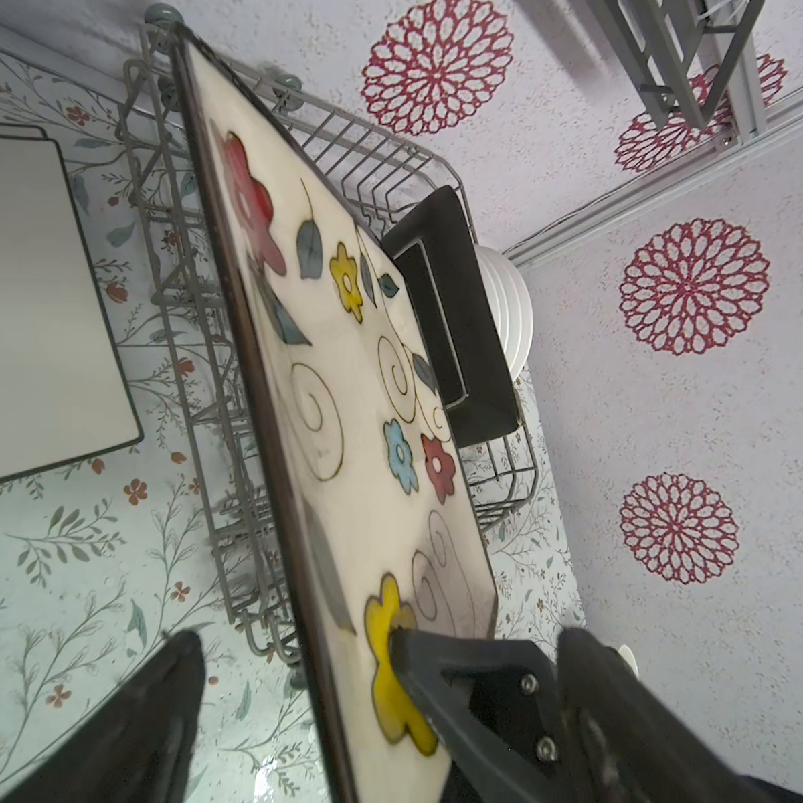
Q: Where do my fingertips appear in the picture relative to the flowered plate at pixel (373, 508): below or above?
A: In the picture, the fingertips are below the flowered plate at pixel (373, 508).
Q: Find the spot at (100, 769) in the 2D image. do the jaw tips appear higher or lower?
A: In the 2D image, the jaw tips appear higher than the spot at (100, 769).
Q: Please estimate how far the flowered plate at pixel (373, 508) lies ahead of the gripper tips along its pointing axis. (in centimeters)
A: Around 5.9 cm forward.
